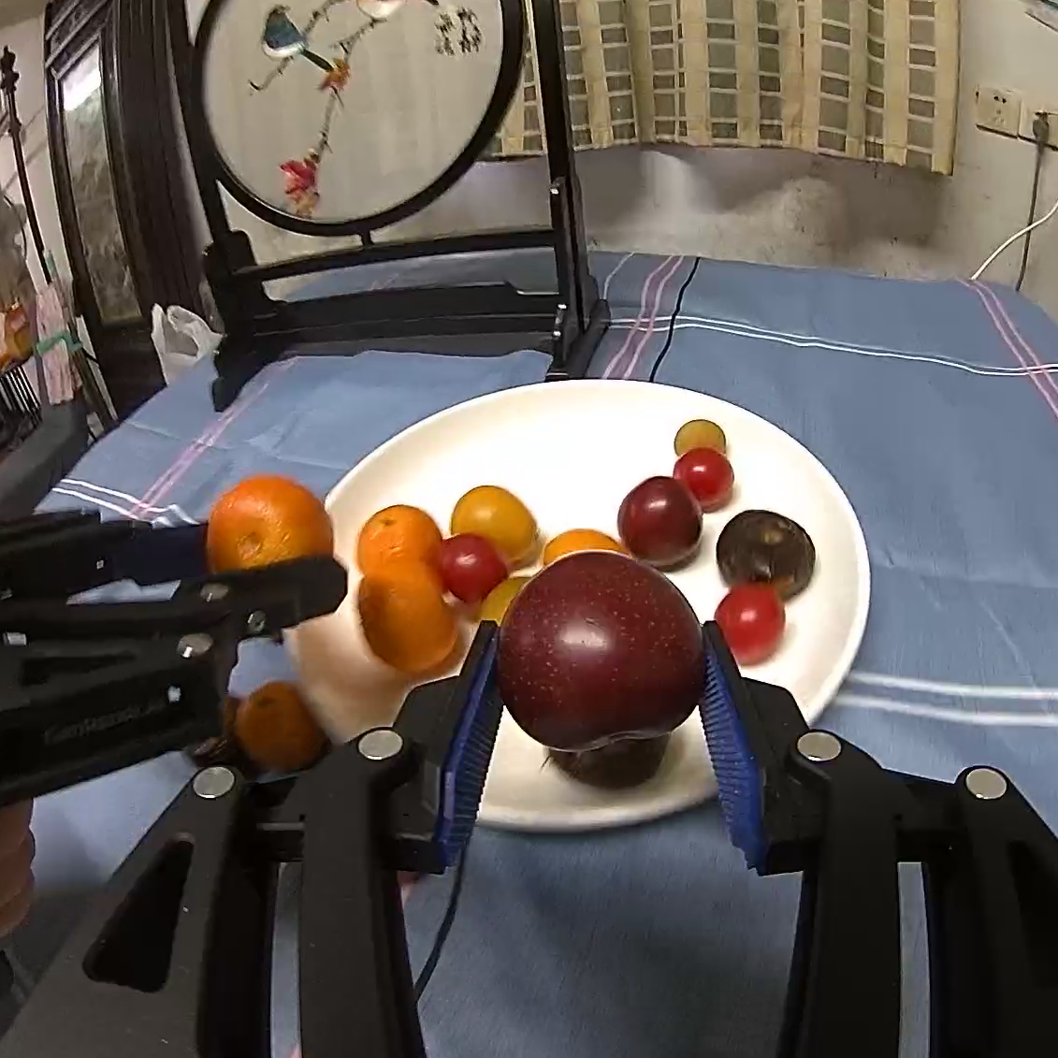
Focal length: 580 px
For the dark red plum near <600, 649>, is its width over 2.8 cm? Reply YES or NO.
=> YES
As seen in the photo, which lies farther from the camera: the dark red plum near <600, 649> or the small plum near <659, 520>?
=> small plum
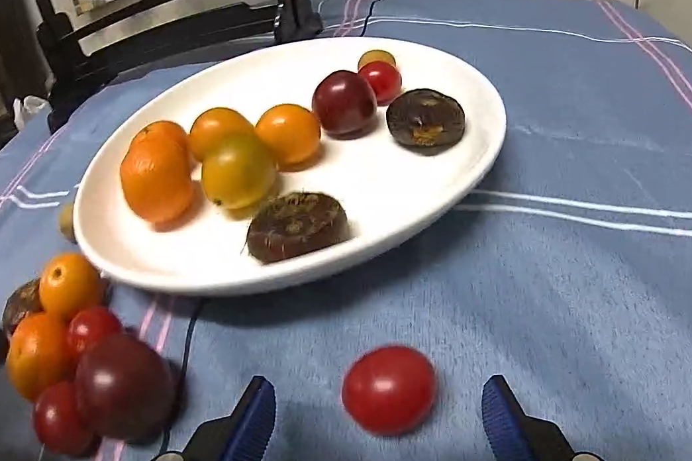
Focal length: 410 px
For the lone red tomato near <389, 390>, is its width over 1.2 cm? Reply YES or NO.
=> YES
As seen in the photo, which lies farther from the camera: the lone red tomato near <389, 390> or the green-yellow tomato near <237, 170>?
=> green-yellow tomato
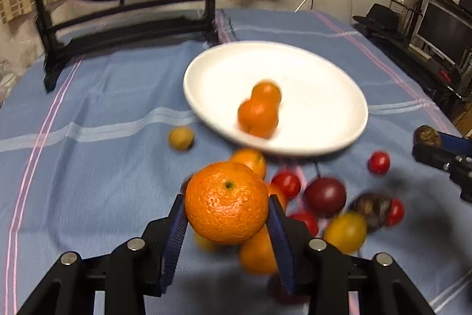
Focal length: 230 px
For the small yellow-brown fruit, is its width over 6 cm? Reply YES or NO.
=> NO
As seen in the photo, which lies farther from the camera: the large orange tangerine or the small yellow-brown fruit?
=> small yellow-brown fruit
